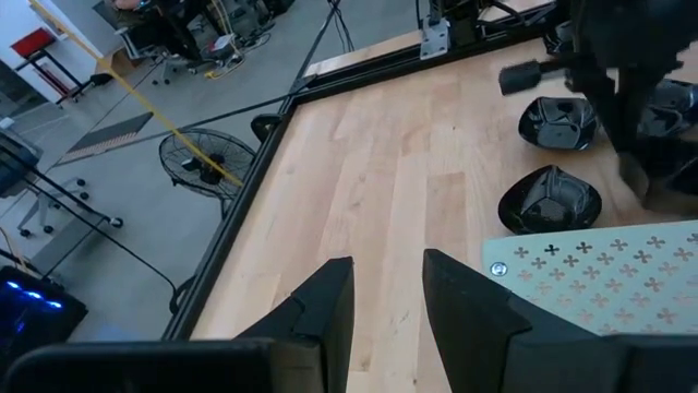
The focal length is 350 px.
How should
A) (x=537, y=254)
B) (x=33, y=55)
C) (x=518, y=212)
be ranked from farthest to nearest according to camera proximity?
(x=33, y=55) > (x=518, y=212) > (x=537, y=254)

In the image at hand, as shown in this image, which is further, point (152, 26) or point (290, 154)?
point (152, 26)

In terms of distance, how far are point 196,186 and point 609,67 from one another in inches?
80.75

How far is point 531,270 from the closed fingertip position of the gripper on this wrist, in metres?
0.13

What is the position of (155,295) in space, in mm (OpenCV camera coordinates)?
(-1111, 538, 1983)

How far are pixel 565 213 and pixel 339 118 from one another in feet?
1.43

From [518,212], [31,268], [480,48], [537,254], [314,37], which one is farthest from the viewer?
[314,37]

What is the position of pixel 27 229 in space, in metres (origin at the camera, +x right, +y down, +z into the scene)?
(-3.045, 0.279, 3.285)

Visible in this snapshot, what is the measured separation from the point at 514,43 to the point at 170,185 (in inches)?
111.06

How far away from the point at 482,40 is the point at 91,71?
22.582 ft

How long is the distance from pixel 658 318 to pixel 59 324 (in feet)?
8.80

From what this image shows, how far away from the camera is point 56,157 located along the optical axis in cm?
447.0

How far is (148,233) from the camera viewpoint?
246.3cm

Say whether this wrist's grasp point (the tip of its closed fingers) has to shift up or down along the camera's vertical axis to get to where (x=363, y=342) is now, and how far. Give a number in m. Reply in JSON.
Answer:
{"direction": "down", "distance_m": 0.125}

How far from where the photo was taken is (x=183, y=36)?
173.93 inches

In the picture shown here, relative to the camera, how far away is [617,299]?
0.17m

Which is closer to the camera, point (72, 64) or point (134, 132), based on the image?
point (134, 132)

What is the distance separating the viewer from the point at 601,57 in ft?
0.87

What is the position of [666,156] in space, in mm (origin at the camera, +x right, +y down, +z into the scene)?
(280, -38, 310)

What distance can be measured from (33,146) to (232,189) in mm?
2534

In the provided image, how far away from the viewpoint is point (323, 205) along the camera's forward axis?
0.52 meters

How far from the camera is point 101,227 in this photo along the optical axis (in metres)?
2.78

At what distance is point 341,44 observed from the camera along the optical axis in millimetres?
3361

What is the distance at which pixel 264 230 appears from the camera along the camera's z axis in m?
0.54

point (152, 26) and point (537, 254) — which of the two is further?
point (152, 26)

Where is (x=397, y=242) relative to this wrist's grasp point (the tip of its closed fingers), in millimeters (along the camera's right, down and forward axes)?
(45, 32, 313)

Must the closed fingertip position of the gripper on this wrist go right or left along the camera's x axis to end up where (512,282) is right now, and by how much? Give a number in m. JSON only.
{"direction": "right", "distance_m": 0.081}
